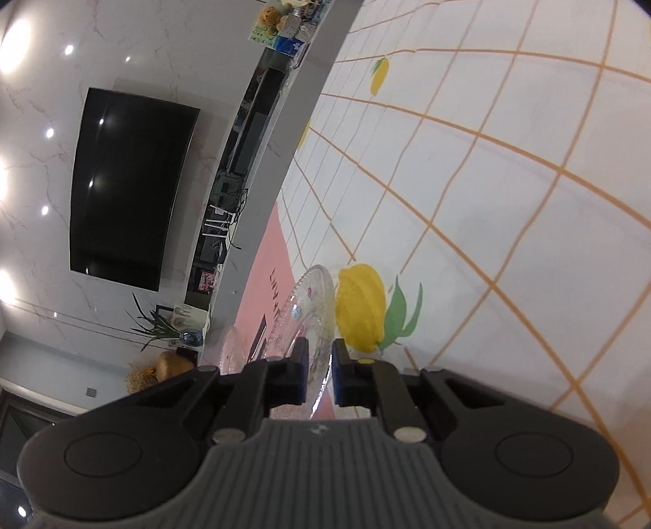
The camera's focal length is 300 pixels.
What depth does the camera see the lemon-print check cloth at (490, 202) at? 4.2in
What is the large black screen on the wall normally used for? It is normally used for watching programmes and films.
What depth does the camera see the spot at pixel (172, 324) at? 79.6in
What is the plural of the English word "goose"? Geese
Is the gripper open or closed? The gripper is partly open, with a narrow gap between its fingertips.
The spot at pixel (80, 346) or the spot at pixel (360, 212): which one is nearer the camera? the spot at pixel (360, 212)
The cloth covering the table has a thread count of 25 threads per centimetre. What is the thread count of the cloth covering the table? 25 threads per centimetre
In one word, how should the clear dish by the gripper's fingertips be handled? Gently
